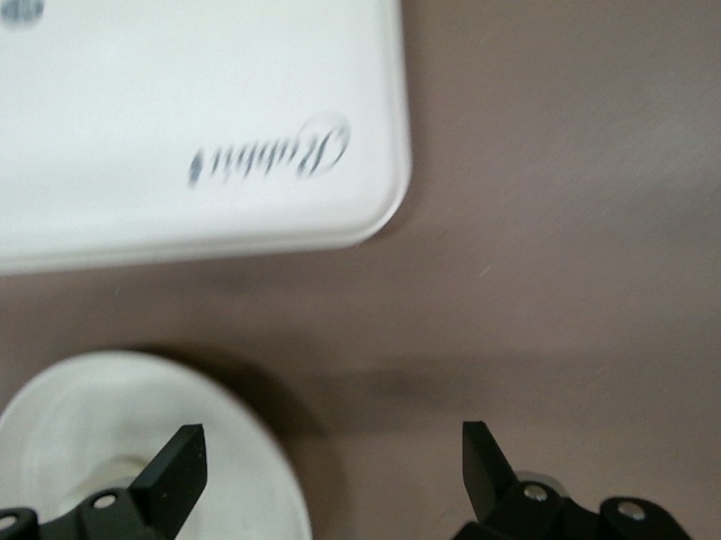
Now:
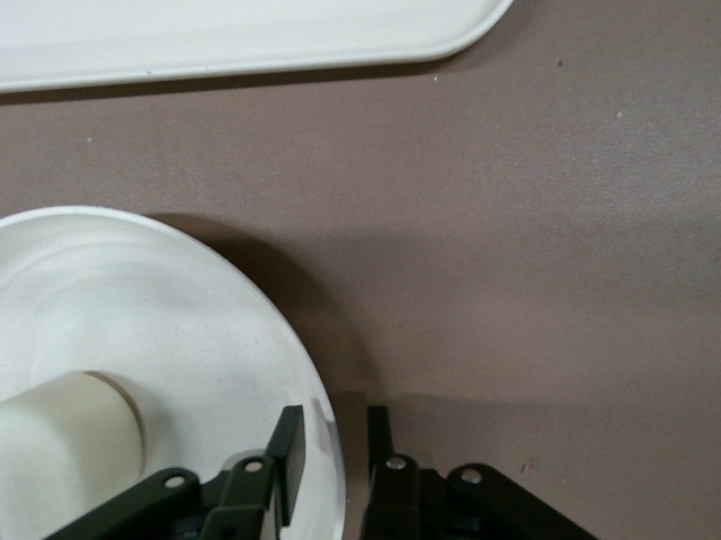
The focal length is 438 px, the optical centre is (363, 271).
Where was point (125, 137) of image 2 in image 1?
[140, 291]
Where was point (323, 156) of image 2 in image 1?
[280, 305]
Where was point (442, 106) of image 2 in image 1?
[359, 270]
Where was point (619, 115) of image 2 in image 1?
[481, 276]
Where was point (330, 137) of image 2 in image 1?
[284, 292]
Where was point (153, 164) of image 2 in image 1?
[161, 310]
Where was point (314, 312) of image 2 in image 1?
[282, 412]
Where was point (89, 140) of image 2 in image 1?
[115, 292]
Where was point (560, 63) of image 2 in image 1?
[439, 240]
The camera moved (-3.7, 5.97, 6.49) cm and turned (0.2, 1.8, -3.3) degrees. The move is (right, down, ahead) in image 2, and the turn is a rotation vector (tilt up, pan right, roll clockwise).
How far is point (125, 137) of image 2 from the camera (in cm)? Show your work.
Match in image 1: (140, 291)
Lens distortion: small
With the camera's turn undone = (140, 291) rotated by (-0.2, -1.8, 3.3) degrees = (122, 279)
Shift in y = 279 − 137 = 142 px
Pixels from centre = 279 − 271 = 8 px
Depth = (focal length × move down − pixels from centre × move ahead) / shift = (438 × 5.97 − 8 × 6.49) / 142 = (2614.86 − 51.92) / 142 = 2562.94 / 142 = 18.0 cm
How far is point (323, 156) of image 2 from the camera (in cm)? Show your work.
Match in image 1: (280, 305)
Lens distortion: small
With the camera's turn undone = (280, 305) rotated by (-0.2, -1.8, 3.3) degrees = (264, 302)
Shift in y = 302 − 156 = 146 px
Pixels from centre = 302 − 271 = 31 px
Depth = (focal length × move down − pixels from centre × move ahead) / shift = (438 × 5.97 − 31 × 6.49) / 146 = (2614.86 − 201.19) / 146 = 2413.67 / 146 = 16.5 cm
